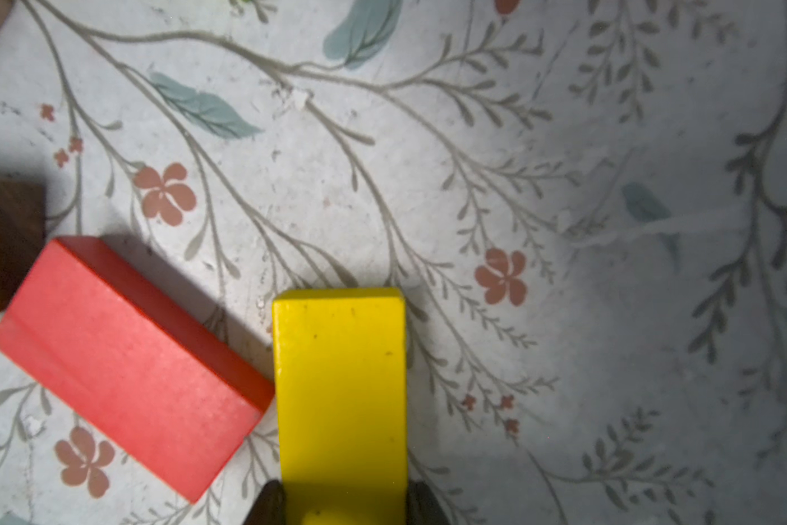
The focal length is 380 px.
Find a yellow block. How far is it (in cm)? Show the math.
Position in the image: (338, 331)
Opposite edges: (279, 425), (406, 423)
Size in pixels = √((406 - 279)² + (425 - 423)²) = 127 px
Physical size ≈ 2.9 cm
Depth = focal length · physical size / size in pixels = 380 · 2.9 / 127 = 8.7 cm
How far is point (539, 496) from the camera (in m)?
0.10
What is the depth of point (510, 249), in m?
0.10
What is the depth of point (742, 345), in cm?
9.7
